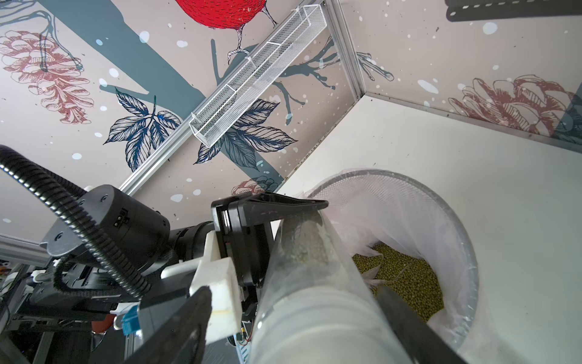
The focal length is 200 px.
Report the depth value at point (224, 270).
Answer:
The camera is 0.116 m from point (224, 270).
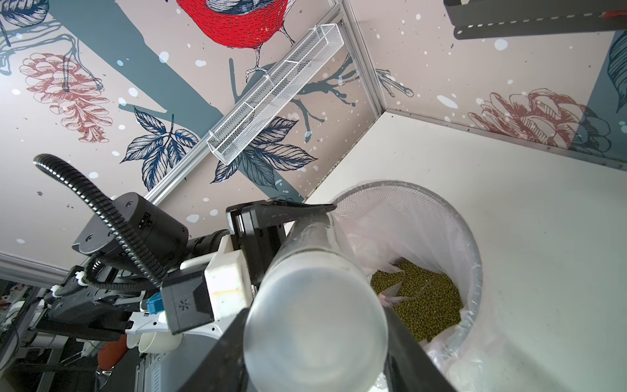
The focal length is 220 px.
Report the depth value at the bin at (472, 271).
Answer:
The camera is 0.226 m from the bin at (472, 271).
